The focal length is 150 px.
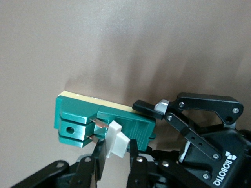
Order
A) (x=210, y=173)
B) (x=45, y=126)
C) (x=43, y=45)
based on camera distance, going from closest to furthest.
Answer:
(x=210, y=173) → (x=43, y=45) → (x=45, y=126)

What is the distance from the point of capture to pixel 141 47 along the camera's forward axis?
0.173 metres

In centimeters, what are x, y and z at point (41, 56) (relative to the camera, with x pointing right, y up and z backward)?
(-10.2, 4.6, -18.1)

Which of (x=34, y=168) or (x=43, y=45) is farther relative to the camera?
(x=34, y=168)

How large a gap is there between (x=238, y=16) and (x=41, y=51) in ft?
0.728

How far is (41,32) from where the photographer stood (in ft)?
0.564

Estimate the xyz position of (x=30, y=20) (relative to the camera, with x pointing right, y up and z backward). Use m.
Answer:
(-0.107, 0.084, -0.168)

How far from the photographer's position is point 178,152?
19.4 cm

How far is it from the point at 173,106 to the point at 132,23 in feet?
0.331

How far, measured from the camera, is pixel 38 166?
23.9cm

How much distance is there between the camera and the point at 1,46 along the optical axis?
179mm

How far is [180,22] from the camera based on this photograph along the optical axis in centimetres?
16.3

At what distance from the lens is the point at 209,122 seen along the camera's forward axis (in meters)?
0.202

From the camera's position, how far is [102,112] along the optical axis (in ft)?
0.551

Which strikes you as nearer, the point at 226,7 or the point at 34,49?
the point at 226,7

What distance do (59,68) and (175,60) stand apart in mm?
139
